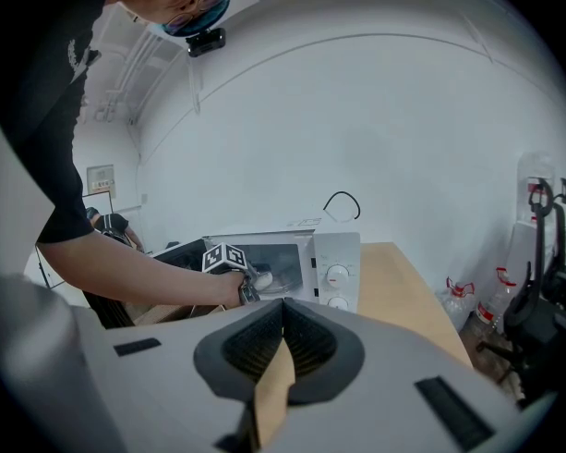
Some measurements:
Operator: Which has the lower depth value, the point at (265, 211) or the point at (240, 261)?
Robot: the point at (240, 261)
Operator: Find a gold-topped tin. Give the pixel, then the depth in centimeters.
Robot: I don't see any gold-topped tin in this image.
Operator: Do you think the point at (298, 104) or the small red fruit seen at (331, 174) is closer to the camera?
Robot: I can't find the small red fruit in this picture.
